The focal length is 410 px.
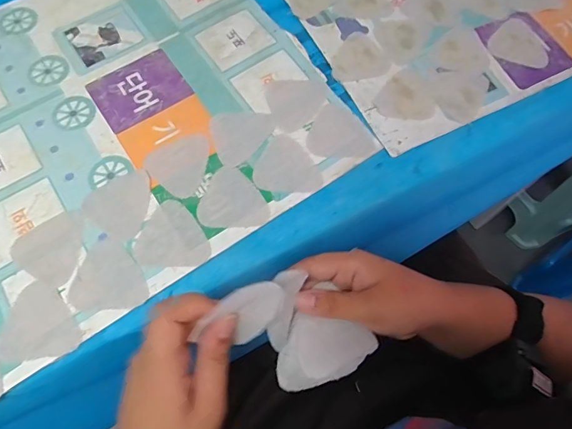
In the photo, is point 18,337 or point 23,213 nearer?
point 18,337

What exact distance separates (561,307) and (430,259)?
14.6 centimetres

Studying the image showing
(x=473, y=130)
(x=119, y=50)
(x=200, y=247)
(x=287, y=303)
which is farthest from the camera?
(x=119, y=50)

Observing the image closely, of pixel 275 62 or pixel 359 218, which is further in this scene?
pixel 275 62

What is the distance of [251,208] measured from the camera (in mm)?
360

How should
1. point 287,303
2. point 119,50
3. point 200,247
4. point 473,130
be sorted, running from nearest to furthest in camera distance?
point 287,303
point 200,247
point 473,130
point 119,50

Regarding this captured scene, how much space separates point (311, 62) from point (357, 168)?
13.0cm

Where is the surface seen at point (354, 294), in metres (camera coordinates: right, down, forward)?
(0.049, 0.057, 0.289)

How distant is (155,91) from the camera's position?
41.6 cm

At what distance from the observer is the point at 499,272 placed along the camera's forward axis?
1.058m

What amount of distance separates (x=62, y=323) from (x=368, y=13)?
0.421 meters

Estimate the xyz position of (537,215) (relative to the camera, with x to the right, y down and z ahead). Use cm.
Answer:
(62.9, 0.1, 99.2)

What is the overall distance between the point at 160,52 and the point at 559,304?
459mm

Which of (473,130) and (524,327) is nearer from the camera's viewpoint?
(524,327)

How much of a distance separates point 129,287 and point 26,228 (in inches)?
4.27

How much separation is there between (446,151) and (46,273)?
36.4 cm

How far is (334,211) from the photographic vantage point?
36.0 centimetres

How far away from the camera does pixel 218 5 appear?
1.484 feet

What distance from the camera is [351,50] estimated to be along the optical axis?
42.4cm

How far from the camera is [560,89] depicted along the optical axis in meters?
0.404

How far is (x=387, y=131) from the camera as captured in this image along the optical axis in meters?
0.391

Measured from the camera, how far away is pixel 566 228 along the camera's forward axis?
1.001 m

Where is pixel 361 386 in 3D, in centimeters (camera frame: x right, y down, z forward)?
(7.0, 15.9, 37.4)
